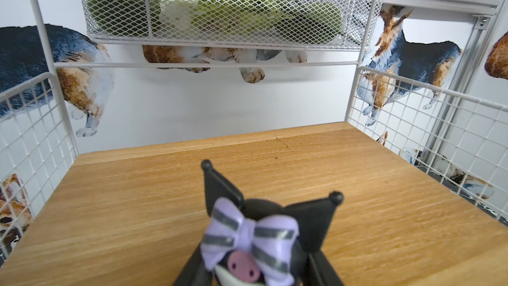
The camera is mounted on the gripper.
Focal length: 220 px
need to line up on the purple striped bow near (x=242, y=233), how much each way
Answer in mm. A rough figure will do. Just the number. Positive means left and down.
+5, -34
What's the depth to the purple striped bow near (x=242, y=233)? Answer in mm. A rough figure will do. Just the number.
63
